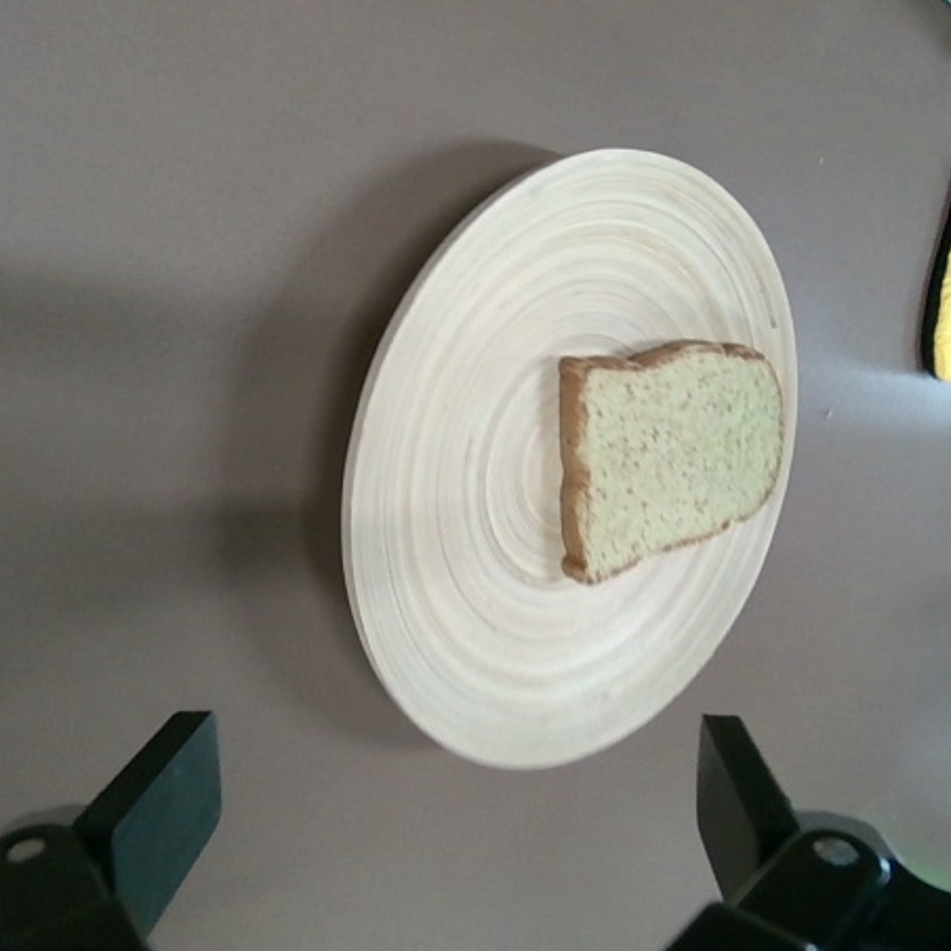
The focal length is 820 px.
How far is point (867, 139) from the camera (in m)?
0.57
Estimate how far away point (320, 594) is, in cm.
35.4
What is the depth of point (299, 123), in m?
0.31
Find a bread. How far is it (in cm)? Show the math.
Location: (668, 430)
Edges: (670, 344), (674, 548)
Apparent span = √((674 − 670)² + (548 − 344)²) = 204 px
Real span ≈ 11.3 cm
Depth = focal length × real span ÷ apparent span = 820 × 11.3 ÷ 204 = 45.4 cm
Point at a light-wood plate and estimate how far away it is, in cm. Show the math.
Location: (617, 251)
Edges: (493, 765), (646, 152)
Apparent span = √((646 − 493)² + (765 − 152)²) = 632 px
Real span ≈ 29.8 cm
Depth = focal length × real span ÷ apparent span = 820 × 29.8 ÷ 632 = 38.7 cm
